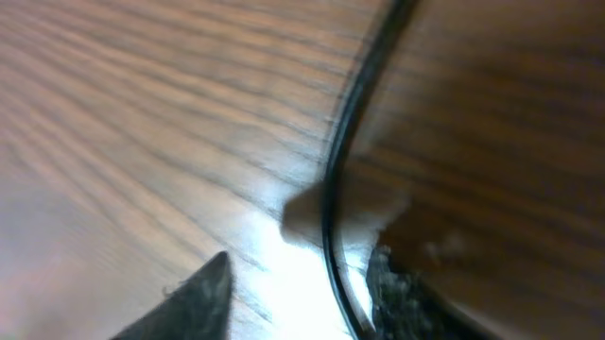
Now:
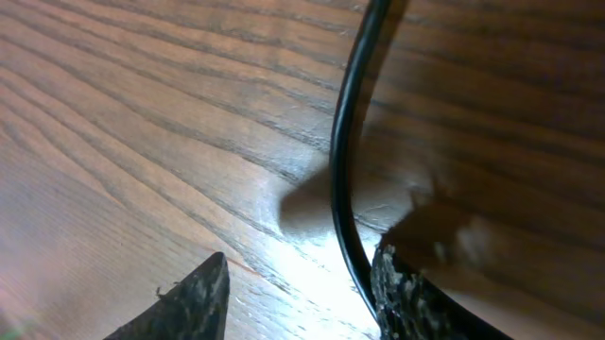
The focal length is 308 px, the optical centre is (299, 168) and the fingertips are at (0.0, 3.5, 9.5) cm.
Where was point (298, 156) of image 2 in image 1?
[283, 195]
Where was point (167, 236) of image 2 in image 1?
[158, 261]
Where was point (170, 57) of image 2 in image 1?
[170, 97]
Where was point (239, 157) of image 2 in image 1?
[230, 192]
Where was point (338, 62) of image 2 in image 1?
[321, 116]
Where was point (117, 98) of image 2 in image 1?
[119, 130]
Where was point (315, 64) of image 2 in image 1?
[300, 116]
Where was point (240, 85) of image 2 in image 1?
[233, 128]
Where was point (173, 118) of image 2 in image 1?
[170, 152]
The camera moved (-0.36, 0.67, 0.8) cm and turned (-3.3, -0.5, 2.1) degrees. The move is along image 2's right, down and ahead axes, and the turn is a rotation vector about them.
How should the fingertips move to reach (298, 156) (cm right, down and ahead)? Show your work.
Match in image 1: (283, 195)
Lens distortion: small
With the camera's turn undone = (283, 195) rotated by (3.3, 0.5, -2.1) degrees = (286, 178)
Parallax in y = 178 - 156 = 22 px
Pixels from centre = 178 - 168 = 10 px
Depth = (focal length * move down - pixels from centre * move ahead) / parallax = (308 * 0.67 - 10 * 0.8) / 22 = (206.36 - 8) / 22 = 198.36 / 22 = 9.0 cm
Right of the camera = (x - centre x) * depth / focal length = (298 - 299) * 9.0 / 308 = 0.0 cm
Down from the camera = (y - centre y) * depth / focal length = (156 - 168) * 9.0 / 308 = -0.4 cm
Offset = (right, down, depth) - fingertips = (0.0, -0.4, 9.0) - (0.0, 3.5, 9.5) = (0.0, -3.9, -0.5) cm
Would closing now pinch that exact spot? no
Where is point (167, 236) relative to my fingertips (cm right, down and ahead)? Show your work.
Match in image 1: (158, 261)
Lens distortion: small
With the camera's turn undone = (158, 261) rotated by (3.3, 0.5, -2.1) degrees = (167, 247)
Parallax in y = 247 - 236 = 11 px
Pixels from centre = 247 - 168 = 79 px
Depth = (focal length * move down - pixels from centre * move ahead) / parallax = (308 * 0.67 - 79 * 0.8) / 11 = (206.36 - 63.2) / 11 = 143.16 / 11 = 13.0 cm
Right of the camera = (x - centre x) * depth / focal length = (167 - 299) * 13.0 / 308 = -5.6 cm
Down from the camera = (y - centre y) * depth / focal length = (236 - 168) * 13.0 / 308 = 2.9 cm
Offset = (right, down, depth) - fingertips = (-5.6, 2.9, 13.0) - (0.0, 3.5, 9.5) = (-5.6, -0.6, 3.5) cm
Would closing now pinch that exact spot? no
